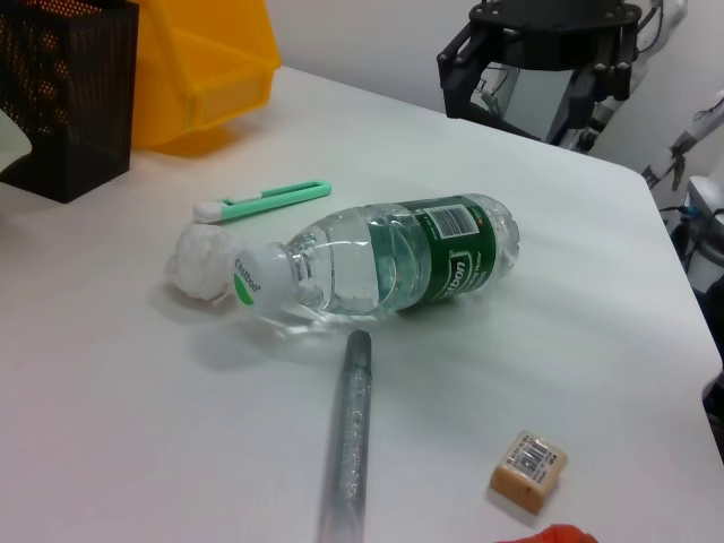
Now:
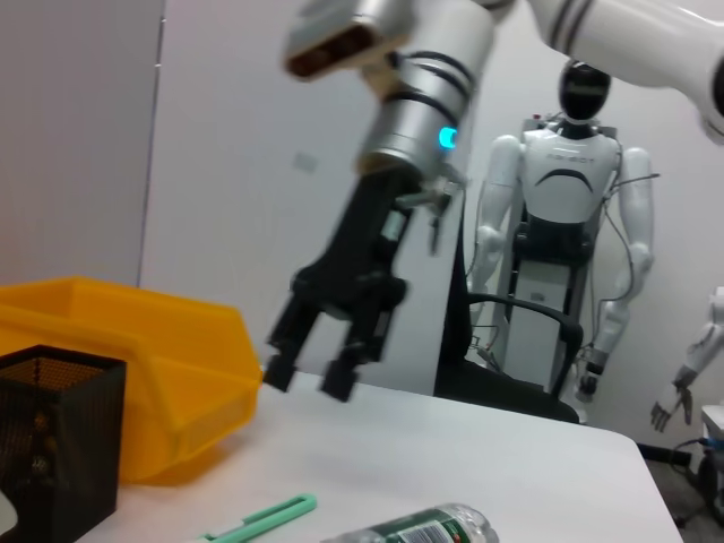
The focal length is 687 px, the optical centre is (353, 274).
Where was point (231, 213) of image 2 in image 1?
out of view
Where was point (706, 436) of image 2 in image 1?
[687, 204]
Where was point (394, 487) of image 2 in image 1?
[407, 187]
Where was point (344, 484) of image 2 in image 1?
[358, 178]
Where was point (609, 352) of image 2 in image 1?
[614, 109]
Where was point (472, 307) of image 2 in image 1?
hidden
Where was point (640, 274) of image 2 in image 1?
[668, 27]
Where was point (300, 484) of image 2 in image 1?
[314, 173]
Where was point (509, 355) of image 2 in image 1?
[513, 104]
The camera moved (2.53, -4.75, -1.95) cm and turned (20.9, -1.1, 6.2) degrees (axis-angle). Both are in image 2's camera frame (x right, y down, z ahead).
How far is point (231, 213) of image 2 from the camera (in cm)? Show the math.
Same point in image 1: out of view, so can't triangulate
Estimated depth ≈ 88.0 cm
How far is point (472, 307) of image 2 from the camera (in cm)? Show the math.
Same point in image 1: hidden, so can't triangulate
Estimated depth ≈ 246.6 cm
